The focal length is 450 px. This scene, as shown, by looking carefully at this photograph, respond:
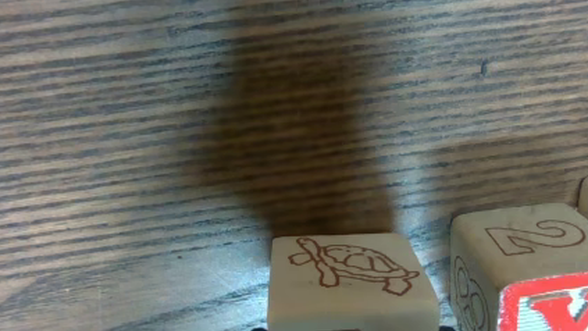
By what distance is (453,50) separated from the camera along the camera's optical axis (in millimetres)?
95

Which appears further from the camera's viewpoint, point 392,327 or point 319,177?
point 319,177

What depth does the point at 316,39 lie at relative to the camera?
95mm

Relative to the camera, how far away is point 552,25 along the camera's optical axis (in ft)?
0.306

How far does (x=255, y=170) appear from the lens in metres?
0.105

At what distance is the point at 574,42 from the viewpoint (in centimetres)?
9.4

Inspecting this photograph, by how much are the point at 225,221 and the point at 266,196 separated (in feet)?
0.038

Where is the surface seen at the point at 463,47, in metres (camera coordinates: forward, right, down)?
(0.095, 0.036, -0.025)

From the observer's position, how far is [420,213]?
10.8cm

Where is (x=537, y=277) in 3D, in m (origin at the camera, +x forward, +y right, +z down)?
(0.080, 0.046, 0.021)

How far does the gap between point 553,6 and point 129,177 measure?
100 mm

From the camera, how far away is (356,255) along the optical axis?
0.095 metres

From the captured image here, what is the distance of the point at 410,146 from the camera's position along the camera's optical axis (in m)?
0.103

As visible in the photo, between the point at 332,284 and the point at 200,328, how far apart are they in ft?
0.170

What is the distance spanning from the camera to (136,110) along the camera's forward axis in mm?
101

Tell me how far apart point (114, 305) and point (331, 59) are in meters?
0.082

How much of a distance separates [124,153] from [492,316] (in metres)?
0.086

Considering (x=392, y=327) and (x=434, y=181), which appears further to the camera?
(x=434, y=181)

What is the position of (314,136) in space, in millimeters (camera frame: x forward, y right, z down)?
(102, 5, -6)

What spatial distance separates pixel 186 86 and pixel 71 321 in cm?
7.0
